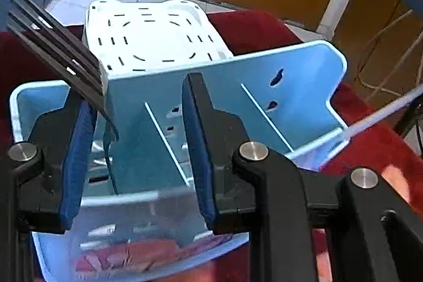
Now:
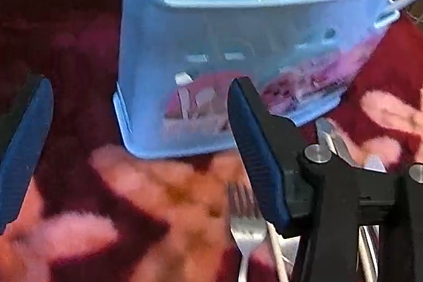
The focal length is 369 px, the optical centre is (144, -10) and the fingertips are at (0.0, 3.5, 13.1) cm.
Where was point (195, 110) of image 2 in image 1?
[109, 266]
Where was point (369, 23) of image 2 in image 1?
[316, 163]
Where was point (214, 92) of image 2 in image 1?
[127, 255]
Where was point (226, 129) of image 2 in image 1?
[151, 269]
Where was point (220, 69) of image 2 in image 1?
[130, 239]
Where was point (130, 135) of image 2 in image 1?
[48, 268]
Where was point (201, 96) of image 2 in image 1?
[113, 258]
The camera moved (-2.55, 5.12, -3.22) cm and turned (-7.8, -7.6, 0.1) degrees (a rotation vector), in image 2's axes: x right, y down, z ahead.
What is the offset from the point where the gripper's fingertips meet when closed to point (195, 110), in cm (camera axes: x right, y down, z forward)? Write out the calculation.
Same point in image 1: (109, 266)
Lens distortion: too large to triangulate
Depth by eye ≈ 20.0 cm
Right of the camera ≈ 2.9 cm
Down from the camera ≈ 6.8 cm
Offset = (right, down, depth) - fingertips = (2.9, 6.8, 20.0) - (0.0, 3.5, 13.1) = (2.9, 3.3, 6.9) cm
Is that point where the fingertips would close? no
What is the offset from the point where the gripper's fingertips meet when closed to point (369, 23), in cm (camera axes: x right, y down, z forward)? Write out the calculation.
Same point in image 1: (316, 163)
Lens distortion: too large to triangulate
Depth by eye ≈ 19.6 cm
Right of the camera ≈ 13.9 cm
Down from the camera ≈ 2.0 cm
Offset = (right, down, depth) - fingertips = (13.9, 2.0, 19.6) - (0.0, 3.5, 13.1) = (13.9, -1.5, 6.5) cm
Is that point where the fingertips would close? no
